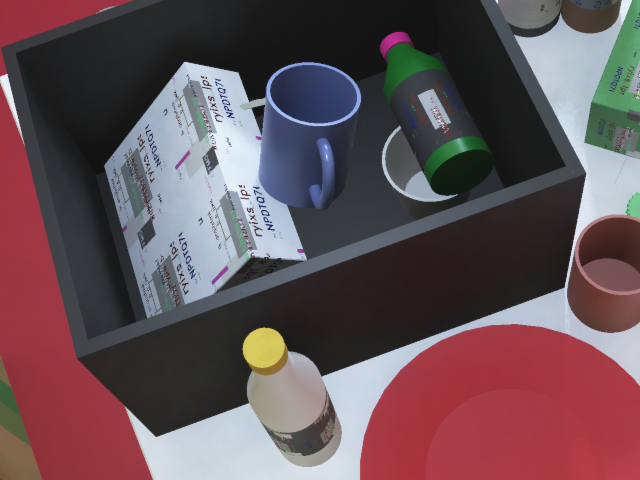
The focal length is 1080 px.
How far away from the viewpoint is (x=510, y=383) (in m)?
0.963

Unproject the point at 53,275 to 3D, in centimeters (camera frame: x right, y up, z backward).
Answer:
(-43.8, -5.8, -178.1)

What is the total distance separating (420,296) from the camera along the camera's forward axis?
905mm

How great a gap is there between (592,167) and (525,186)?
27.0cm

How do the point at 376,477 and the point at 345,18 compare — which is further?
the point at 345,18

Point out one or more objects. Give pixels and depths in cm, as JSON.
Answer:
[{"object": "bottle", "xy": [434, 118], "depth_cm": 93.0}]

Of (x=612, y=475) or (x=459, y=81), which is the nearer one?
(x=612, y=475)

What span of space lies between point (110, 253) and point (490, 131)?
37.9 centimetres

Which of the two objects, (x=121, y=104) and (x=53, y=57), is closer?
(x=53, y=57)

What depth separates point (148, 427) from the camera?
962 millimetres

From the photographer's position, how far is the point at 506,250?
2.889 ft

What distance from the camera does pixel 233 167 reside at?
92.9 cm

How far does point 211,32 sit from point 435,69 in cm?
20.5

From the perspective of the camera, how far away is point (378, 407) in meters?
0.955

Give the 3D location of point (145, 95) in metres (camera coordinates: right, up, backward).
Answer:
(-0.166, 0.137, -1.029)

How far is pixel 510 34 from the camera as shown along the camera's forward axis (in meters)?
0.865

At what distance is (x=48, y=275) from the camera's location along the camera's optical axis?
1.782 meters

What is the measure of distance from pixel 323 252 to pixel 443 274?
0.191 meters
